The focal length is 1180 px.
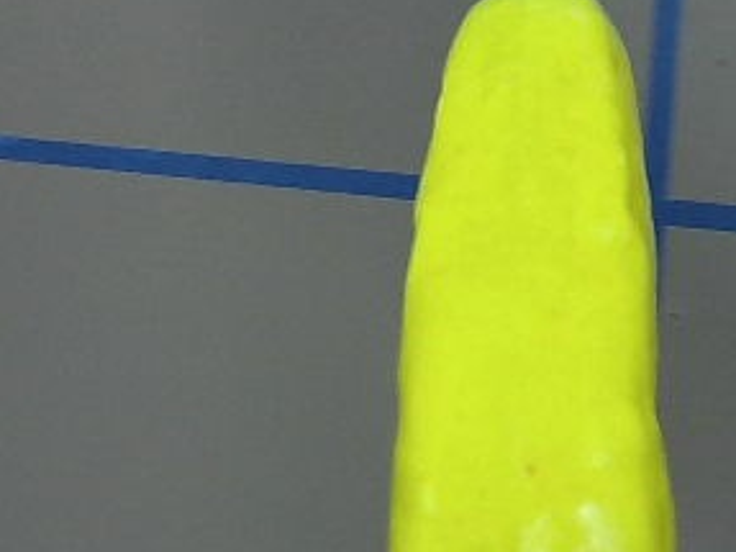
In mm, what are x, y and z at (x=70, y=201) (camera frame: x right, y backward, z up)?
(-124, -502, 31)

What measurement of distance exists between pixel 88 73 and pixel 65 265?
0.08 meters

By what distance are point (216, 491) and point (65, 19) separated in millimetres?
204

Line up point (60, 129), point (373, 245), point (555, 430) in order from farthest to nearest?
point (60, 129) > point (373, 245) > point (555, 430)

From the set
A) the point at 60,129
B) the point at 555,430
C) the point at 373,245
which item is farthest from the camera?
the point at 60,129

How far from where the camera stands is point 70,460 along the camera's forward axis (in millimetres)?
516

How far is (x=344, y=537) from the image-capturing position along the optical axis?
48.4 cm

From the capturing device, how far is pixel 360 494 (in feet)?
1.57

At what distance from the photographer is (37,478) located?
0.52 metres

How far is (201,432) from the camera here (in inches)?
19.57

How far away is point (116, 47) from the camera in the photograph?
0.49m

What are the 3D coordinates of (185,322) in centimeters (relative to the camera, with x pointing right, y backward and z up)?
(-7.4, -49.3, -1.8)

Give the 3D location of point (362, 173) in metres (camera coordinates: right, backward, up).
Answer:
(-0.002, -0.464, 0.040)

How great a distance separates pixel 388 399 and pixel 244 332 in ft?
0.21

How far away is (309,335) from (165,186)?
8.5 centimetres

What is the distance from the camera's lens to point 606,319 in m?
0.14

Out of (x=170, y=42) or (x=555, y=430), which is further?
(x=170, y=42)

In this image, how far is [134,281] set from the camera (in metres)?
0.50

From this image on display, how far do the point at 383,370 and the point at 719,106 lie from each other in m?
0.16

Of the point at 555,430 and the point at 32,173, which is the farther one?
the point at 32,173

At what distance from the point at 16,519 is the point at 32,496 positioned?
0.51 inches

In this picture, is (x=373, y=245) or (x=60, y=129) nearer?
(x=373, y=245)

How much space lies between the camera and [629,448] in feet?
0.45
